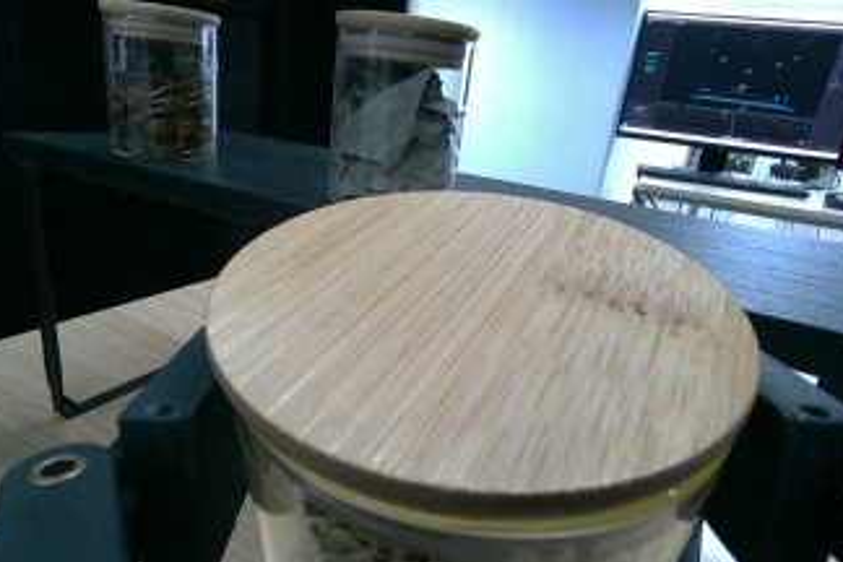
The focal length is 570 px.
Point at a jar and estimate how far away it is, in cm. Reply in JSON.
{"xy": [401, 53], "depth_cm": 24.3}
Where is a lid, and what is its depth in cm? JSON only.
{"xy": [487, 365], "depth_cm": 6.4}
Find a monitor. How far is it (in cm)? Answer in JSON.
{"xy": [748, 84], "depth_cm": 161.1}
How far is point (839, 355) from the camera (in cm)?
17.8
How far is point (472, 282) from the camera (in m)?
0.080
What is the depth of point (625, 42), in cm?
164.0
